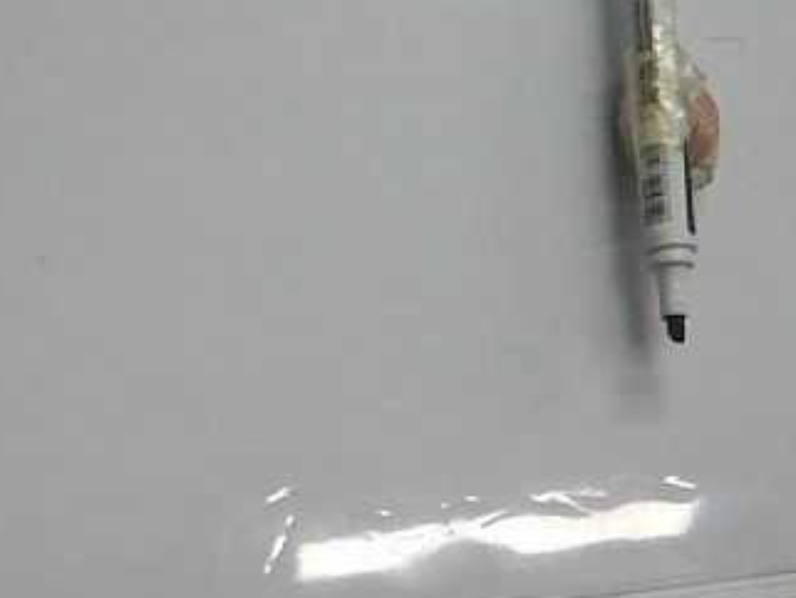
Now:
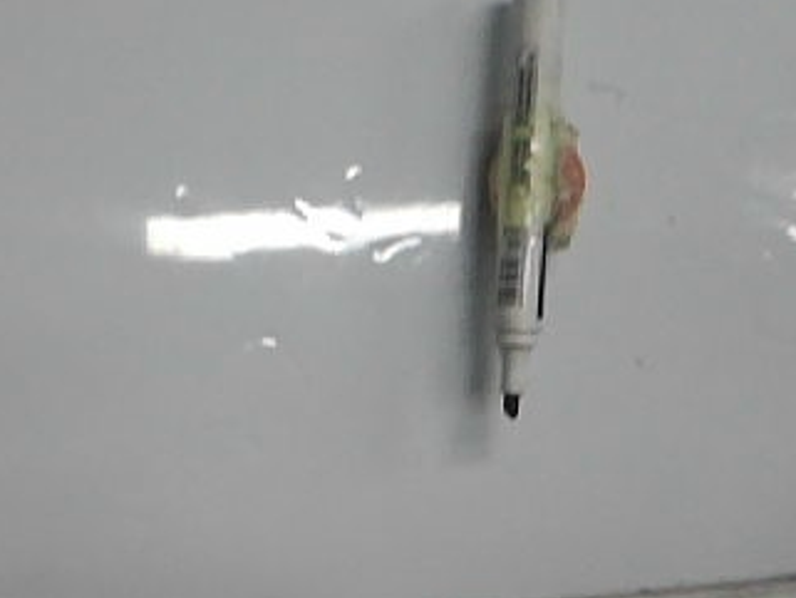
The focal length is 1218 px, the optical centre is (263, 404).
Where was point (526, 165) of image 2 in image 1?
[655, 83]
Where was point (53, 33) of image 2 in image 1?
[178, 29]
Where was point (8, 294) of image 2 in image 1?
[141, 265]
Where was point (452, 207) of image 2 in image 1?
[582, 159]
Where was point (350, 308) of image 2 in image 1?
[489, 263]
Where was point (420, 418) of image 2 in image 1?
[577, 371]
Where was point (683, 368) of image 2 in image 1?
out of view
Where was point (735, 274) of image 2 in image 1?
out of view
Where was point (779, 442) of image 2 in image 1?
out of view
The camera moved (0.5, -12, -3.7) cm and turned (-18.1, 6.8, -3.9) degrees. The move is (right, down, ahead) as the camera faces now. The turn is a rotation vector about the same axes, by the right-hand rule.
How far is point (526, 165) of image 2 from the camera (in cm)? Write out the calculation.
Same point in image 1: (655, 83)
Lens distortion: small
Corrected for the turn = (655, 83) rotated by (18.1, -6.8, 3.9) degrees = (580, -335)
Disparity in y = -335 - 165 = -500 px
Pixels from centre = -335 - 404 = -739 px
Depth = (focal length × move down - pixels from centre × move ahead) / disparity = (1218 × (-12) - (-739) × (-3.7)) / (-500) = (-14616 - 2734.3) / (-500) = -17350.3 / (-500) = 34.7 cm
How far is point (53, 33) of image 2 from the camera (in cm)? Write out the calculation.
Same point in image 1: (178, 29)
Lens distortion: small
Corrected for the turn = (178, 29) rotated by (18.1, -6.8, 3.9) degrees = (48, -478)
Disparity in y = -478 - 33 = -511 px
Pixels from centre = -478 - 404 = -882 px
Depth = (focal length × move down - pixels from centre × move ahead) / disparity = (1218 × (-12) - (-882) × (-3.7)) / (-511) = (-14616 - 3263.4) / (-511) = -17879.4 / (-511) = 35.0 cm
